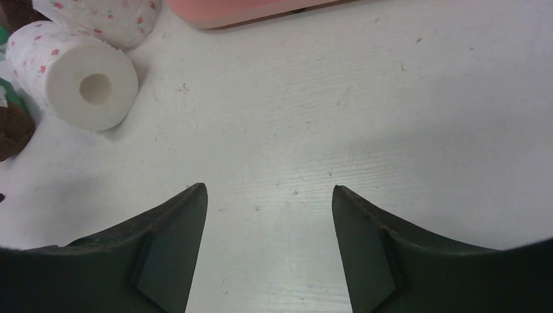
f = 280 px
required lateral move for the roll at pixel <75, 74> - left
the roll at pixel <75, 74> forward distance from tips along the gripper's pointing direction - 19.7 centimeters
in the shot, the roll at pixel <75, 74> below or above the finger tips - above
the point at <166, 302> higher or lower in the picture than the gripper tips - lower
